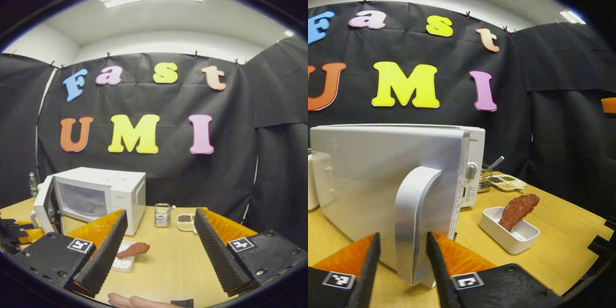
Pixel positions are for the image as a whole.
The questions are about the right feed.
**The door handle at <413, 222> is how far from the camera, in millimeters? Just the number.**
104

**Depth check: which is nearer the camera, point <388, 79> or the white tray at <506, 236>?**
white tray at <506, 236>

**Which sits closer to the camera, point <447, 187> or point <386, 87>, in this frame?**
point <447, 187>

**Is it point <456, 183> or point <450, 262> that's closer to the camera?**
point <450, 262>

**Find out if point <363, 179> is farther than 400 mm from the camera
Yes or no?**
no

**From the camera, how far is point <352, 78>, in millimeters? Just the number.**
581

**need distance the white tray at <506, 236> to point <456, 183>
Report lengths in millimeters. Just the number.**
245

